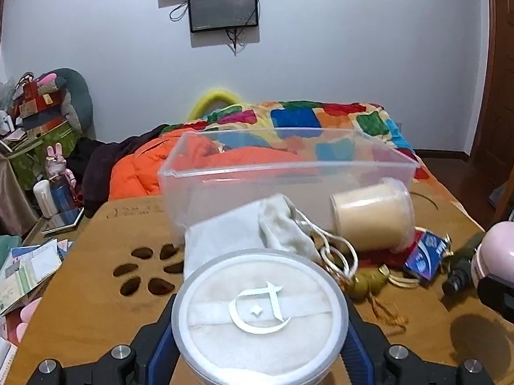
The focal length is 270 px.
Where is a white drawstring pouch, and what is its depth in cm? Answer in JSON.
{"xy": [272, 224], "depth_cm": 17.8}
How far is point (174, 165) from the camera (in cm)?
24.7
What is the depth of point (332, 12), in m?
1.25
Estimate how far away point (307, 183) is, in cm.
24.4
